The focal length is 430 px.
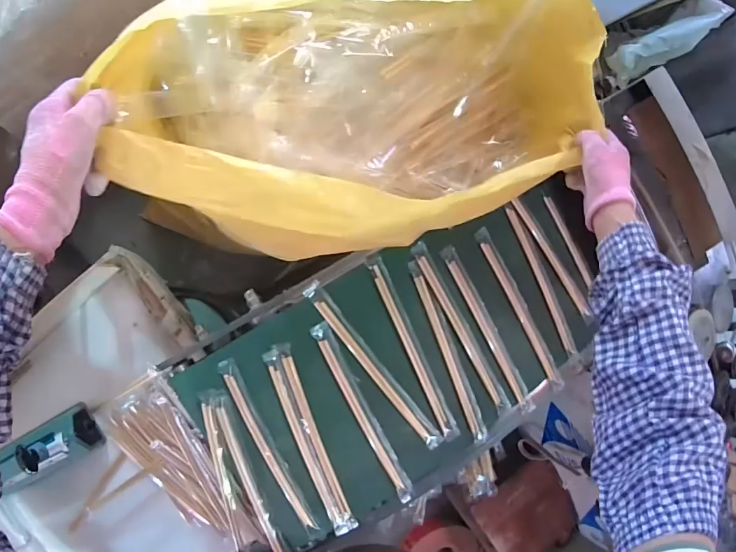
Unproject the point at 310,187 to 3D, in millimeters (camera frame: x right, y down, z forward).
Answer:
(-38, -59, 282)

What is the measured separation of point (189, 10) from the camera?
9.63 inches

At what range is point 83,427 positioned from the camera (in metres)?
0.550

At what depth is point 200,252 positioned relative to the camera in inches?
45.85

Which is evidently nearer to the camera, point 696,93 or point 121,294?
point 121,294

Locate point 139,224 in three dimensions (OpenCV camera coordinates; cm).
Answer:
(-63.2, -13.6, 107.4)

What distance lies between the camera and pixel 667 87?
20.32 inches

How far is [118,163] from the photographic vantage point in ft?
0.837

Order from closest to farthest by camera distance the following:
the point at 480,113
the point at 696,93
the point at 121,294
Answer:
1. the point at 480,113
2. the point at 121,294
3. the point at 696,93

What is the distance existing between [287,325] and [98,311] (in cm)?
35.0

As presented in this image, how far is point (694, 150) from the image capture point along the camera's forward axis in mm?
513

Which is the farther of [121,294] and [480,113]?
[121,294]

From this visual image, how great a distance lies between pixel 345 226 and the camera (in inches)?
12.17

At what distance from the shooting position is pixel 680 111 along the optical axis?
1.708 ft

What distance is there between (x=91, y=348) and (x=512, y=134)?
0.718 meters

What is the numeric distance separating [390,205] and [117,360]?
1.863 ft

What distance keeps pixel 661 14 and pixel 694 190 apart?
54.37 inches

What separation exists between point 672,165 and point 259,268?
1052 mm

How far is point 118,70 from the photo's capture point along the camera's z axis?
24.9 cm

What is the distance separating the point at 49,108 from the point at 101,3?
0.438 meters

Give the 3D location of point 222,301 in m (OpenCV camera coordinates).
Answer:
(-0.358, 0.065, 1.024)

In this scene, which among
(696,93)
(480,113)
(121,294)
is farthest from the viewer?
(696,93)
